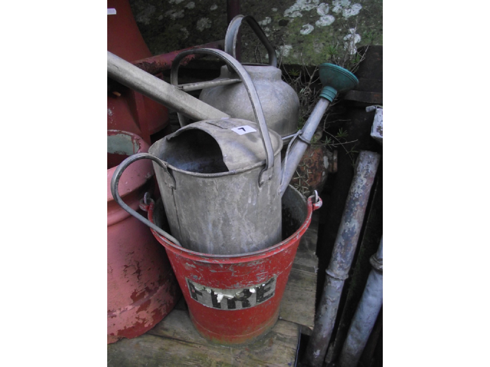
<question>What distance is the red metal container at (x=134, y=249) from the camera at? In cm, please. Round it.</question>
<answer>64 centimeters</answer>
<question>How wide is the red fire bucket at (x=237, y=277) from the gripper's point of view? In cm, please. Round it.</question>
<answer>29 centimeters</answer>
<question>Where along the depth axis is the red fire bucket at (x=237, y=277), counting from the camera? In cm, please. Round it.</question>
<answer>55 centimeters</answer>
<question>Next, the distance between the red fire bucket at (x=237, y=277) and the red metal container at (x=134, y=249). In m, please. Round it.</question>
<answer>0.21 meters</answer>
